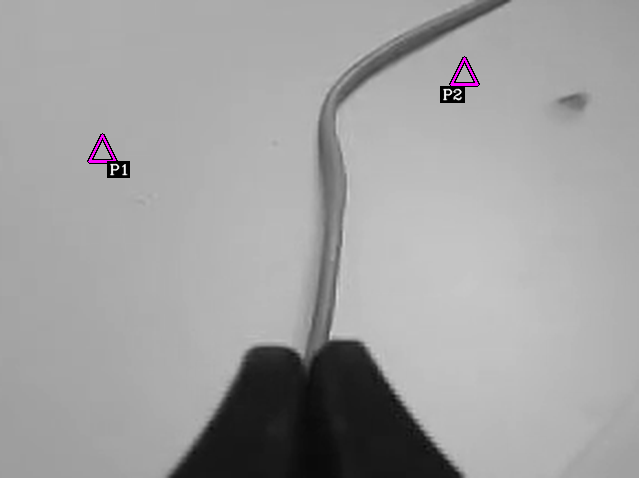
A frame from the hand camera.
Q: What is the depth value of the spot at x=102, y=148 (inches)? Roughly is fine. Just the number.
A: 19
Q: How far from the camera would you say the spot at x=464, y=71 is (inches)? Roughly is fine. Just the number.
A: 21
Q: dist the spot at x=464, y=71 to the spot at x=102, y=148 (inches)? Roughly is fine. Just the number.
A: 7
